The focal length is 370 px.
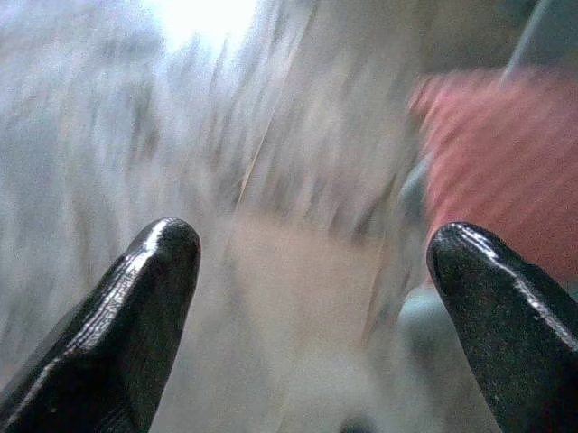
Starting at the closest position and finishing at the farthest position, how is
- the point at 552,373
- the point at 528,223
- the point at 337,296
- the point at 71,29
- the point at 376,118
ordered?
the point at 552,373 < the point at 528,223 < the point at 337,296 < the point at 376,118 < the point at 71,29

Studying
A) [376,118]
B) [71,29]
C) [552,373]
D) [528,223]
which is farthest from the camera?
[71,29]

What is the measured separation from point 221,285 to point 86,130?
0.549 m

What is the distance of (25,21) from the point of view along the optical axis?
1.084m

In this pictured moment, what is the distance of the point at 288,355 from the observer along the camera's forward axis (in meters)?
0.692

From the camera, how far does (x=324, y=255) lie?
0.756 m

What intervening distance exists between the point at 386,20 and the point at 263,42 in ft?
1.079

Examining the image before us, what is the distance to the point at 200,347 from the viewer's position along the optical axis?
711mm

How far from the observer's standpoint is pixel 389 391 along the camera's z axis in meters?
0.654

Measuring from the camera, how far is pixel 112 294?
65mm

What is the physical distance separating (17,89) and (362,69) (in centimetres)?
92.6

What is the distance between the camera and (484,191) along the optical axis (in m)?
0.381

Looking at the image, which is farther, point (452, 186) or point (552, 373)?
point (452, 186)

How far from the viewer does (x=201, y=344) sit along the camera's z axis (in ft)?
2.343

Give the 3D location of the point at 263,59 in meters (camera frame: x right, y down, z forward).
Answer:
(-0.073, -0.409, 0.947)

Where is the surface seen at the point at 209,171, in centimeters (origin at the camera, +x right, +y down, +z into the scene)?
(-19.1, -10.3, 84.8)

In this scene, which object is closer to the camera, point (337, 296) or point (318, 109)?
point (337, 296)

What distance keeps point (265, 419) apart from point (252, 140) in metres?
0.587

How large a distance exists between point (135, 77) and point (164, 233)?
3.379ft

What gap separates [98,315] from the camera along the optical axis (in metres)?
0.061

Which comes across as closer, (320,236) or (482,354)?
(482,354)

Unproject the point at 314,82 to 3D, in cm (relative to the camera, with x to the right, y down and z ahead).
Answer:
(5.8, -33.3, 90.7)

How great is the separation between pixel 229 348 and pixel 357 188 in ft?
1.386
